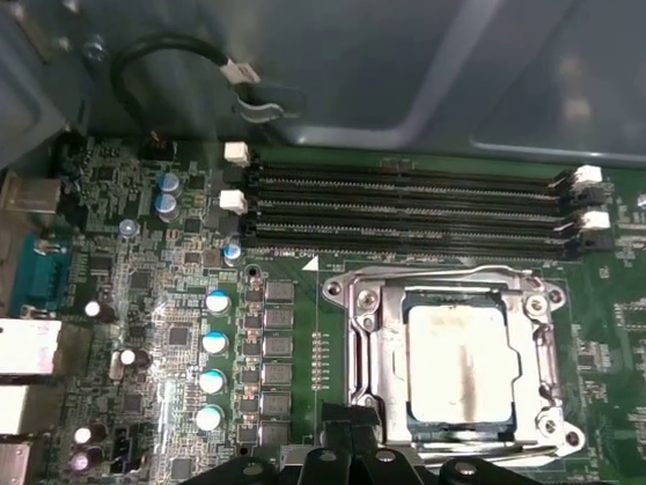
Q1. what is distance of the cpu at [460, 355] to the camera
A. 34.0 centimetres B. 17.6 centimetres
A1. B.

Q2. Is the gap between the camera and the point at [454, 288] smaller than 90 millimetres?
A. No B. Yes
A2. A.

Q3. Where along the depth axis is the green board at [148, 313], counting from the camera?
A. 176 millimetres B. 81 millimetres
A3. A.

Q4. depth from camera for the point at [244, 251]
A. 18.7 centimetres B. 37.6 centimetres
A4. A.

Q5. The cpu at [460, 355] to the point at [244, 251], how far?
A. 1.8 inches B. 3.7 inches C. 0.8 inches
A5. B.

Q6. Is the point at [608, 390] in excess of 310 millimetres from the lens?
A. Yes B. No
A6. B.

